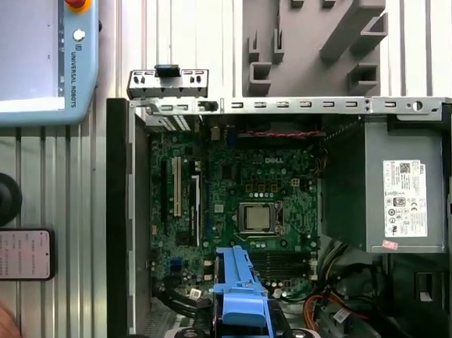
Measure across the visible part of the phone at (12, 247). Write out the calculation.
Physical size ≈ 7.7 cm
Endpoints: (12, 229), (12, 279)
Size in pixels = 279 - 229 = 50 px
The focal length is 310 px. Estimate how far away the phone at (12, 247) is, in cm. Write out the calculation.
Distance = focal length * physical size / size in pixels = 310 * 7.7 / 50 = 47.7 cm
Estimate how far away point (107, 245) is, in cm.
29.8
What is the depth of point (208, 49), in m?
0.47
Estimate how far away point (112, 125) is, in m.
0.30
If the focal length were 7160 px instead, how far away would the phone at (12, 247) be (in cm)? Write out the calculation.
Distance = focal length * physical size / size in pixels = 7160 * 7.7 / 50 = 1102.6 cm
